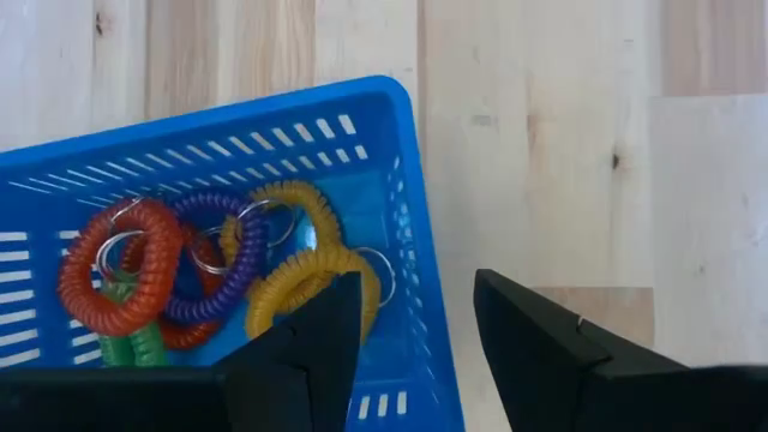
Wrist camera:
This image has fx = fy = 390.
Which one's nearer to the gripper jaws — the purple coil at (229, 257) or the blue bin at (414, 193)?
blue bin
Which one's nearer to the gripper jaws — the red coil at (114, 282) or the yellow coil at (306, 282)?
yellow coil
